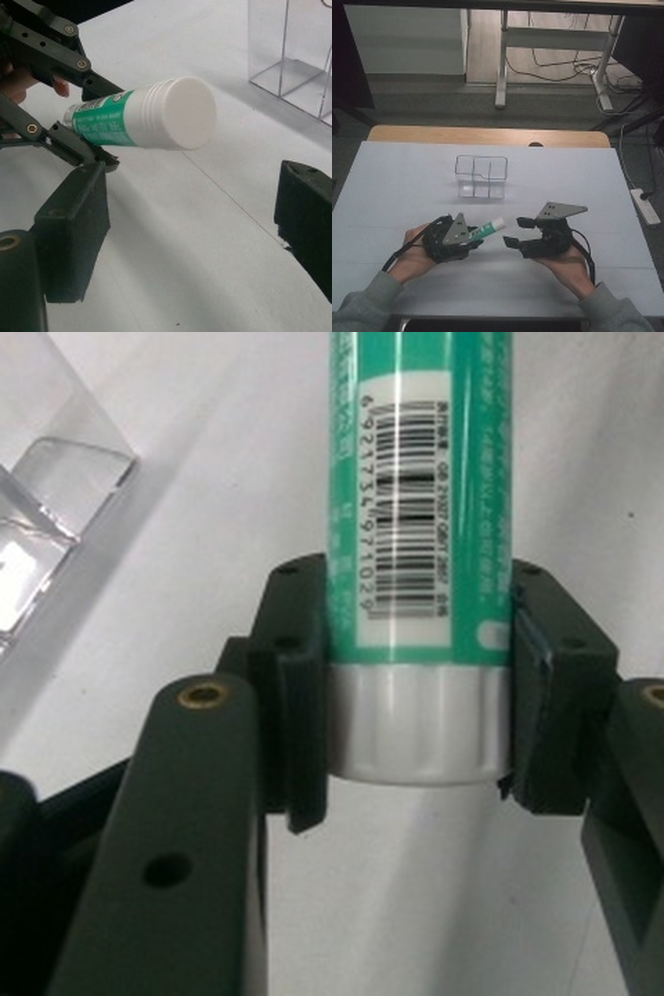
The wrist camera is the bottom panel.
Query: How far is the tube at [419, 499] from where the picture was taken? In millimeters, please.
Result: Approx. 89 millimeters.
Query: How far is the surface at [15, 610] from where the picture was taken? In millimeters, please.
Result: Approx. 208 millimeters.
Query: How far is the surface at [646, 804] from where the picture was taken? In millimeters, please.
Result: Approx. 68 millimeters.
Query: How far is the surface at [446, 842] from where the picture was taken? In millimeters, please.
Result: Approx. 141 millimeters.
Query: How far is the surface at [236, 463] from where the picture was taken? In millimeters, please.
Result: Approx. 218 millimeters.
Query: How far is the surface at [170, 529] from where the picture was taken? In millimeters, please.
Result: Approx. 213 millimeters.
